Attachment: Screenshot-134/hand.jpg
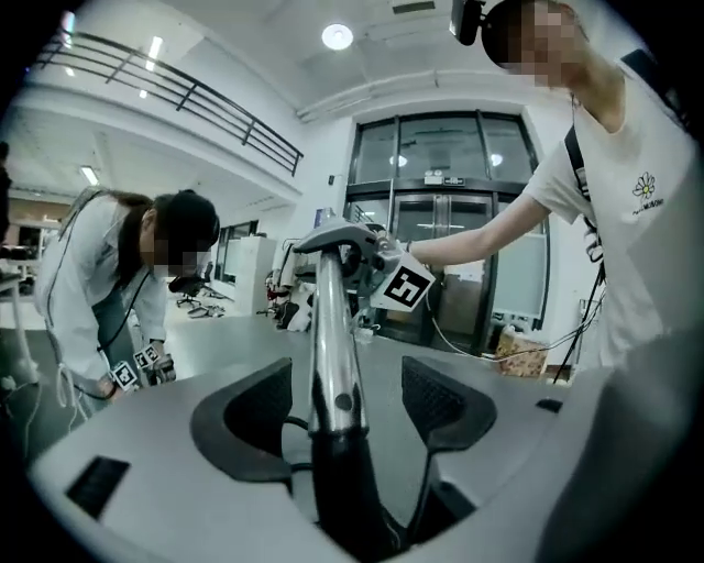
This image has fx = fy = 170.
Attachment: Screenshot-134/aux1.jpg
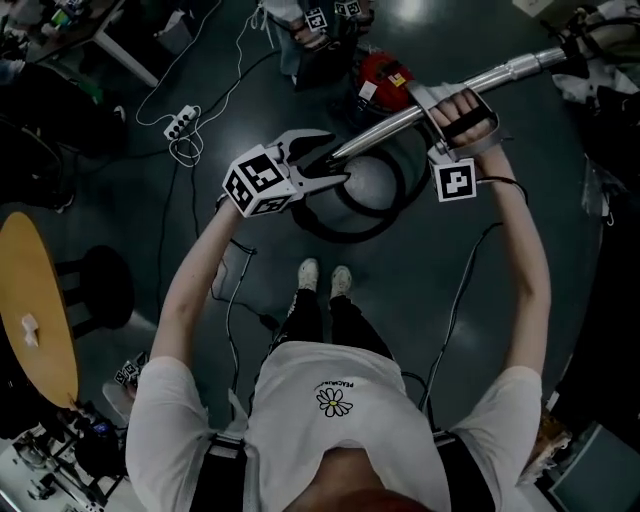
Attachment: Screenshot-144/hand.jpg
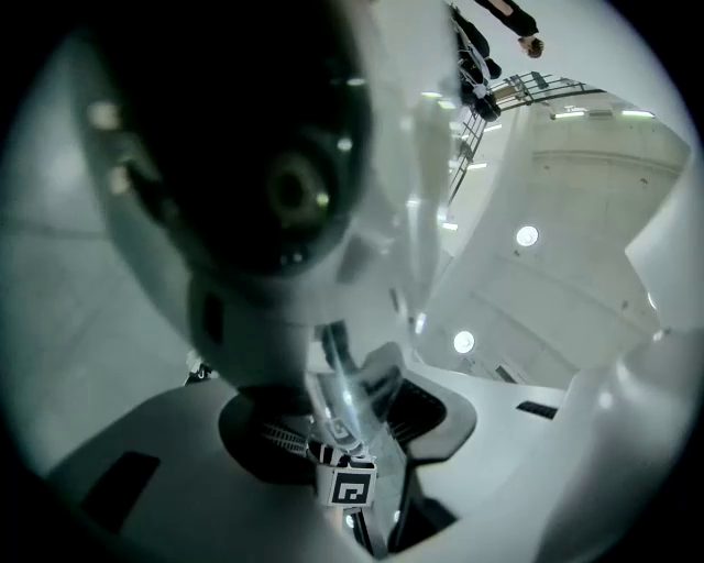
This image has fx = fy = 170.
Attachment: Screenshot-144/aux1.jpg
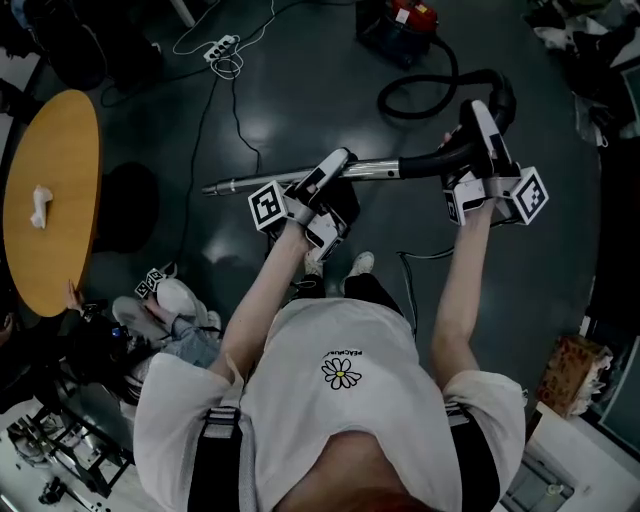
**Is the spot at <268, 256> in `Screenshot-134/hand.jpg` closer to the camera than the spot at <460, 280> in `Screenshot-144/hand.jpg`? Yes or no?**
Yes

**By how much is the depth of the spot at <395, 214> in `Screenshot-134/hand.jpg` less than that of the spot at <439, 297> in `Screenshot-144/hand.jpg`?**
2.01 m

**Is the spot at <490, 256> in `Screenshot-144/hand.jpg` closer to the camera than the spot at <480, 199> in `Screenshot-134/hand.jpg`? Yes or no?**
No

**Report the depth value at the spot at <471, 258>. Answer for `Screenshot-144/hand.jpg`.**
4.32 m

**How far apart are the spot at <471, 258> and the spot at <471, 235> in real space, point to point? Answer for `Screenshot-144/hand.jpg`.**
0.72 m

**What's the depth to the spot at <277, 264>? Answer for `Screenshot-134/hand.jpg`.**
3.03 m

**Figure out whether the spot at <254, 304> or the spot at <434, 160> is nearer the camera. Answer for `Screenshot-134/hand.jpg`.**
The spot at <434, 160>

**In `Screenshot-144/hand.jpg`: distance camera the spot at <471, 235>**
4.11 m

